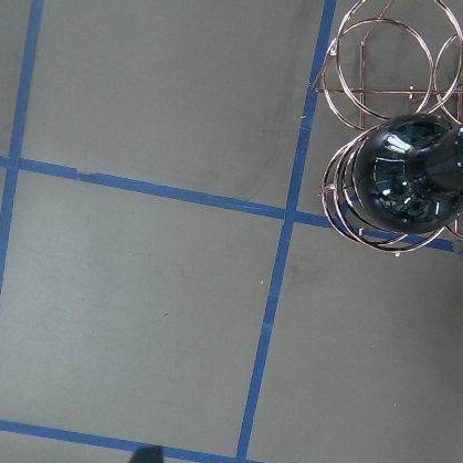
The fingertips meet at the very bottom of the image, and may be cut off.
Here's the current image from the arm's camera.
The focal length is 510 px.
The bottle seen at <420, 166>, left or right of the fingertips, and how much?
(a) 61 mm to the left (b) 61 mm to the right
b
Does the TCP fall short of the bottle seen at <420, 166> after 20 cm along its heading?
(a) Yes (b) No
b
